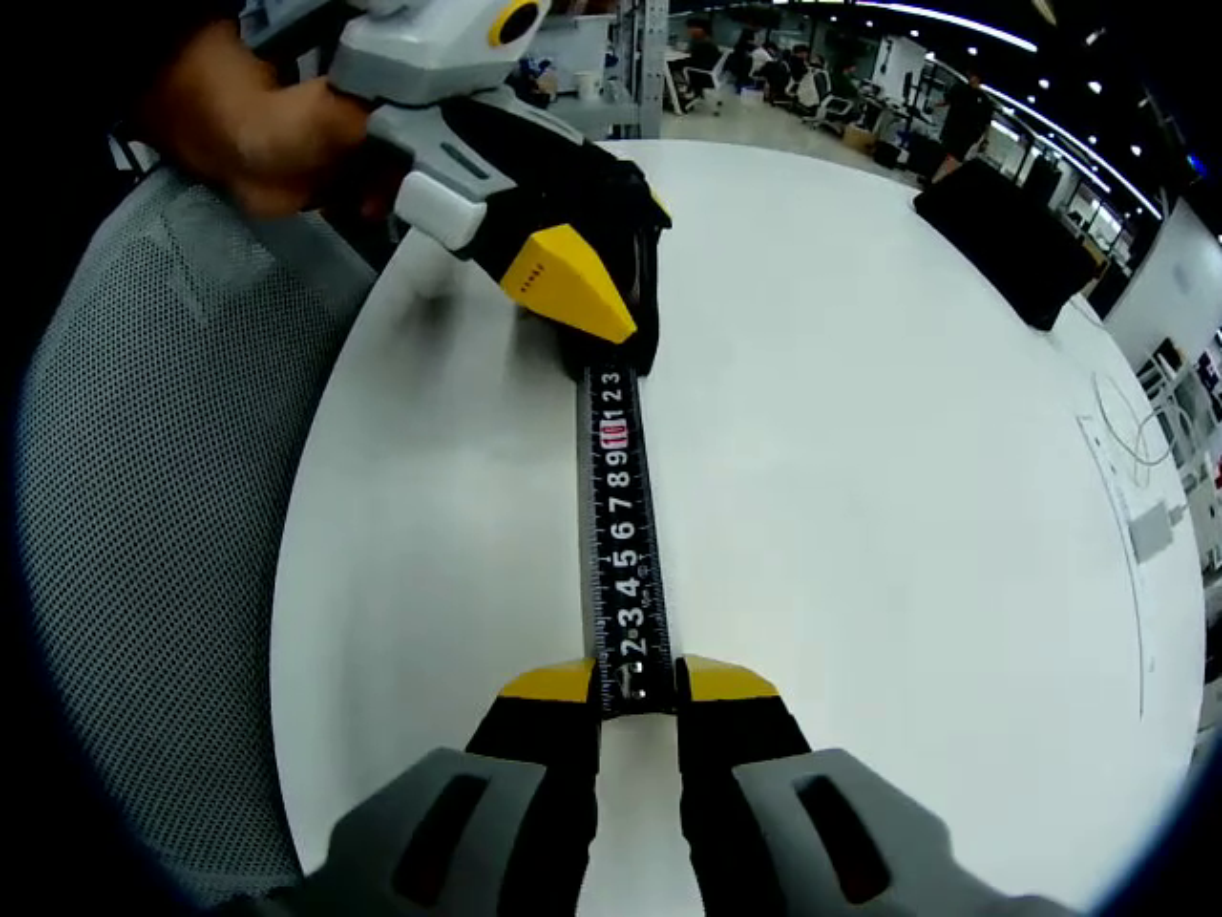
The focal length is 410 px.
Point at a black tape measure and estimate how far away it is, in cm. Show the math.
Position in the image: (617, 507)
Endpoints: (584, 543), (656, 534)
Apparent span = √((656 − 584)² + (543 − 534)²) = 73 px
True span ≈ 2.4 cm
Depth = focal length × true span ÷ apparent span = 410 × 2.4 ÷ 73 = 13.5 cm
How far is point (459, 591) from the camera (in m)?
0.136
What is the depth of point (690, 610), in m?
0.133
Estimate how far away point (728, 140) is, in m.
2.420
